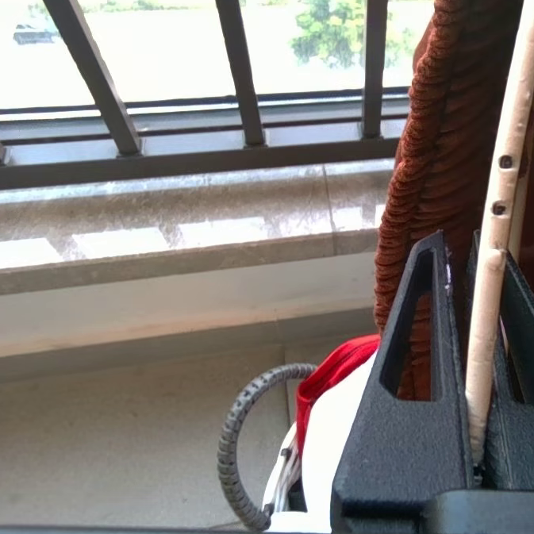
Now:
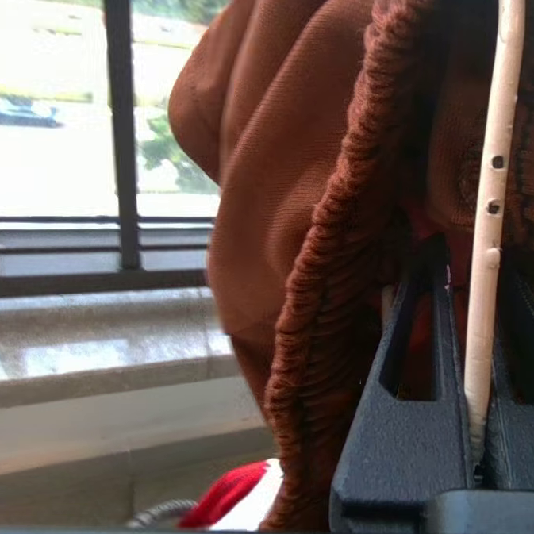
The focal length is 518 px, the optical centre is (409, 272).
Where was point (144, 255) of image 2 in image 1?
[267, 132]
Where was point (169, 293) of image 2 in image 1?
[295, 170]
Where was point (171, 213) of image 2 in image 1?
[289, 89]
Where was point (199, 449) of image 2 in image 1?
[337, 322]
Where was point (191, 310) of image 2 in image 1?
[316, 187]
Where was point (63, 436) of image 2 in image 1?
[218, 303]
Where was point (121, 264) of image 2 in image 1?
[246, 141]
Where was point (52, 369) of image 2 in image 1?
[198, 242]
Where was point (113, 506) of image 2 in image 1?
[268, 366]
